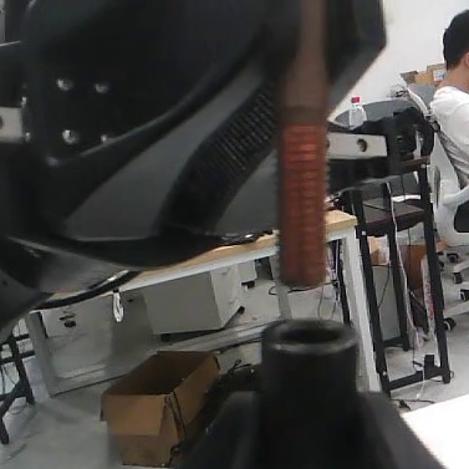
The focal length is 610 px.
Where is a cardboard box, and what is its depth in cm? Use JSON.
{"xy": [152, 407], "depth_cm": 186.2}
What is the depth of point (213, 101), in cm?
11.4
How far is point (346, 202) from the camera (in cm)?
197.5
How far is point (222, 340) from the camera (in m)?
2.816
